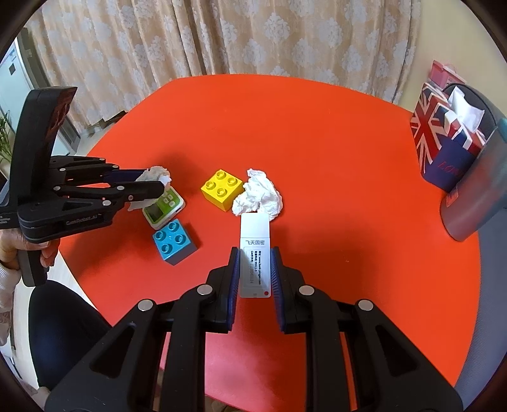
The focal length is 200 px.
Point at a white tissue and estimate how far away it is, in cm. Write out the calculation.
Pixel: (259, 196)
Edge pixels: (244, 191), (281, 208)
Size in the image = √((281 - 244)² + (208 - 191)²) = 41 px
Physical size ≈ 3.7 cm
Distance from the camera = focal length · physical size / size in the image = 200 · 3.7 / 41 = 18.0 cm
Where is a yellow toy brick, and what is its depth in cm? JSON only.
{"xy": [222, 188], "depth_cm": 18.6}
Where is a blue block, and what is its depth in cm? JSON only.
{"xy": [173, 242], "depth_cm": 16.4}
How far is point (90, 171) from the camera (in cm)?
14.3
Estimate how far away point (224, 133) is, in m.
0.269
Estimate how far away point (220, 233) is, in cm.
18.6
